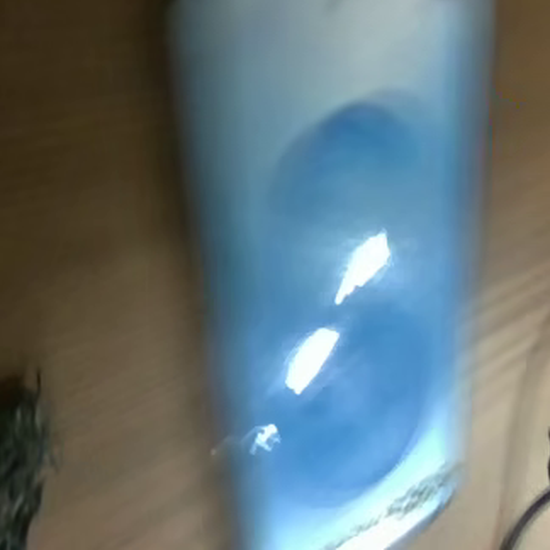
To aim straight at the phone located at [333, 41], how far up or down in the end effector's frame should the gripper travel? Tell me briefly.

Jog 5.9 cm up.

Where does the phone located at [333, 41] sit laterally compared with the fingertips? Tell me briefly.

Close to 0.6 cm to the right.

Would moving the gripper 3.2 cm in its pointing direction leave it still before the phone located at [333, 41]? (Y/N)

Y

